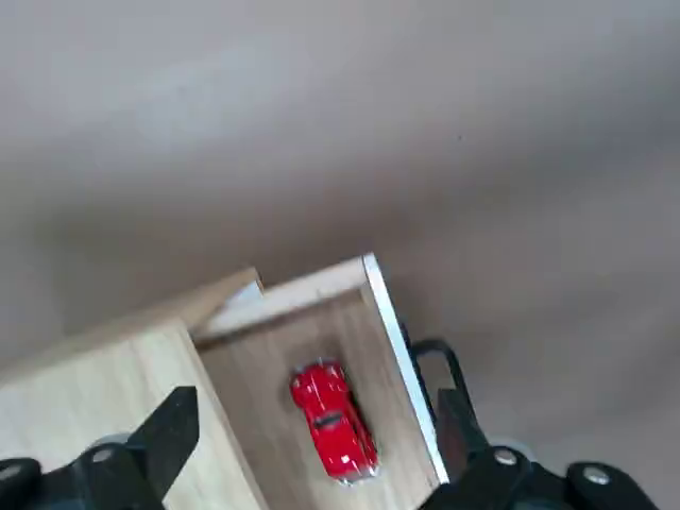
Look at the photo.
Projected onto the approach axis, the distance from the fingertips to the car at (333, 421) comes to 17.2 cm.
In the camera picture, the jaws need to travel toward the car at (333, 421) by going down.
